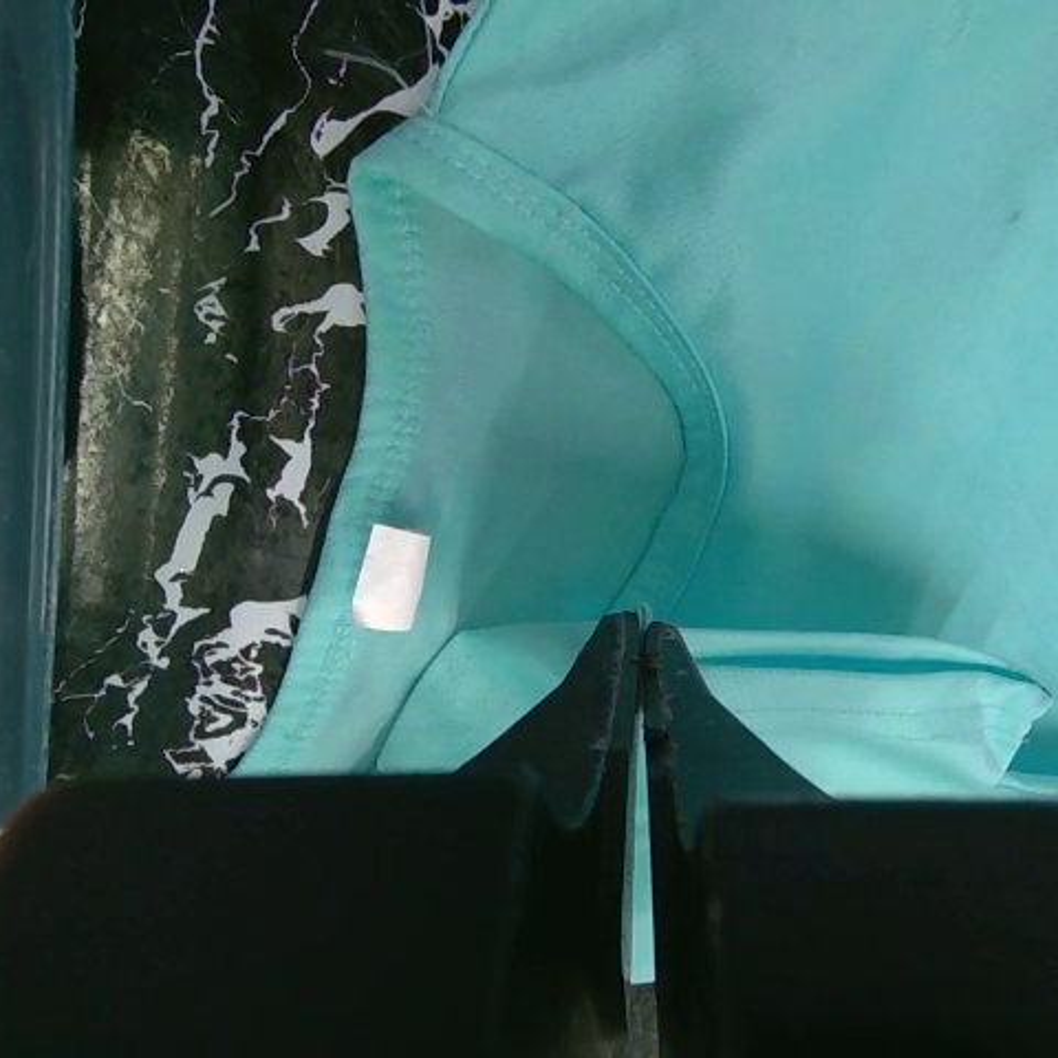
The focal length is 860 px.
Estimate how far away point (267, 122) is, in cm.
17.0
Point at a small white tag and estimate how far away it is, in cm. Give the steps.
Pixel: (395, 560)
Endpoints: (379, 629), (404, 530)
Apparent size = √((404 − 379)² + (629 − 530)²) = 102 px
Actual size ≈ 2.6 cm
Distance from the camera = focal length × actual size ÷ apparent size = 860 × 2.6 ÷ 102 = 21.9 cm
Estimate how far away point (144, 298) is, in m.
0.174
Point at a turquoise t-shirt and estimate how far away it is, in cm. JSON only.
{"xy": [856, 340], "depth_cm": 22.9}
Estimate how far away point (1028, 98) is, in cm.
21.9
